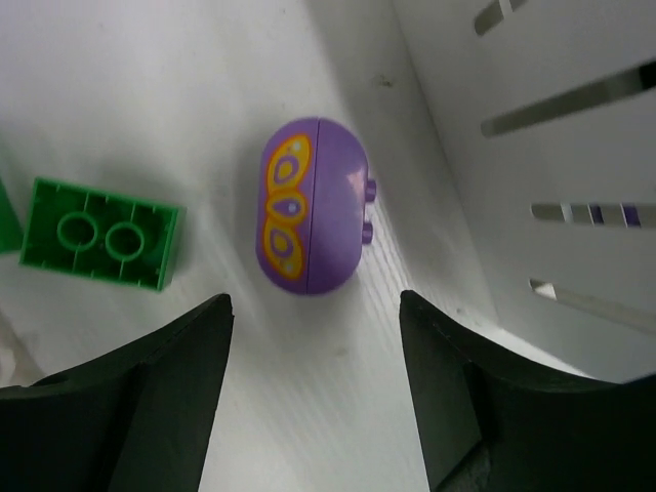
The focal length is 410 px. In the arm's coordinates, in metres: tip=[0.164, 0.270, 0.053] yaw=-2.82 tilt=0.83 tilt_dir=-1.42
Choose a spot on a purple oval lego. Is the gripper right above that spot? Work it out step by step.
Purple oval lego: at (308, 205)
Going straight down, the gripper lands at: (315, 301)
Gap right in the picture ≈ -0.002 m
Gap up in the picture ≈ 0.034 m
Picture right, in the arm's axes = (cos(yaw), sin(yaw)) = (cos(-2.82), sin(-2.82)) = (-0.949, -0.316)
Picture up, in the arm's axes = (-sin(yaw), cos(yaw)) = (0.316, -0.949)
Move = gap right × picture right + gap up × picture up = -0.002 × (-0.949, -0.316) + 0.034 × (0.316, -0.949) = (0.013, -0.032) m
New position = tip + move = (0.164, 0.270) + (0.013, -0.032) = (0.177, 0.238) m
Distance to move = √(0.013² + (-0.032)²) = 0.035 m
Lined up (within 0.02 m)? 0.035 ≥ 0.02, so no
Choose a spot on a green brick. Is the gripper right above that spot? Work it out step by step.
Green brick: at (101, 233)
Going straight down, the gripper lands at: (315, 301)
Gap right in the picture ≈ -0.076 m
Gap up in the picture ≈ 0.026 m
Picture right, in the arm's axes = (cos(yaw), sin(yaw)) = (cos(-2.82), sin(-2.82)) = (-0.949, -0.316)
Picture up, in the arm's axes = (-sin(yaw), cos(yaw)) = (0.316, -0.949)
Move = gap right × picture right + gap up × picture up = -0.076 × (-0.949, -0.316) + 0.026 × (0.316, -0.949) = (0.080, -0.001) m
New position = tip + move = (0.164, 0.270) + (0.080, -0.001) = (0.244, 0.269) m
Distance to move = √(0.080² + (-0.001)²) = 0.080 m
Lined up (within 0.02 m)? 0.080 ≥ 0.02, so no
